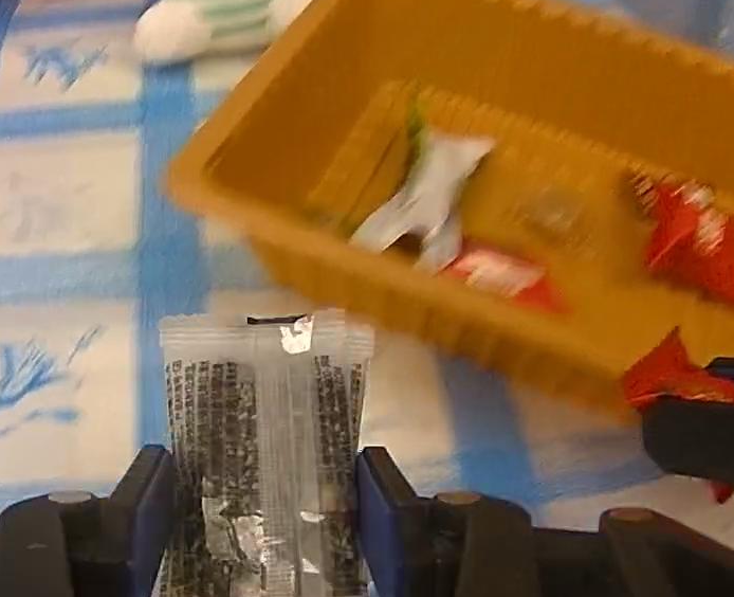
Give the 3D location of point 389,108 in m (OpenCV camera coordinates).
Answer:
(0.013, -0.099, 0.407)

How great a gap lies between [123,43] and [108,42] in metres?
0.010

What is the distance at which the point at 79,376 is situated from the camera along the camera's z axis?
292mm

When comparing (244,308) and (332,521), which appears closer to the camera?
(332,521)

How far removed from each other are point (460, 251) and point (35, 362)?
174 mm

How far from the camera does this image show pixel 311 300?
32.5 cm

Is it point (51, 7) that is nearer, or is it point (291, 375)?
point (291, 375)

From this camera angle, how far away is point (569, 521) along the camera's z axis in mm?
277

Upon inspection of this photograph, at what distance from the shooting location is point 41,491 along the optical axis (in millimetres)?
260

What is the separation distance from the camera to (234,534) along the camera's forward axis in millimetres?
143

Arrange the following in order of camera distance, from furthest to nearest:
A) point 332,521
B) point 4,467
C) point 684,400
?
point 4,467 → point 684,400 → point 332,521

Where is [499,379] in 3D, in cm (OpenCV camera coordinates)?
(5.4, 3.2, 31.4)

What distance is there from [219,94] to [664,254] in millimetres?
241

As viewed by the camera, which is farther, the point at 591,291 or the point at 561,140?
the point at 561,140

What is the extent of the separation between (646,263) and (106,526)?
0.952 feet

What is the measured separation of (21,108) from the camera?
39.0 cm

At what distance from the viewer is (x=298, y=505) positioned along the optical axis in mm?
146

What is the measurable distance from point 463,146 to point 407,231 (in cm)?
8.7

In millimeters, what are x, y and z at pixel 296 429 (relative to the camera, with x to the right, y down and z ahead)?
(-14, 26, 154)

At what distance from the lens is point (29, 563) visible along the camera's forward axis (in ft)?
0.260

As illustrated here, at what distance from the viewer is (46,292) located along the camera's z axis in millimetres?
315

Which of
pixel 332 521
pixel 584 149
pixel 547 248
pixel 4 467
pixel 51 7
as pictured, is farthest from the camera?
pixel 51 7
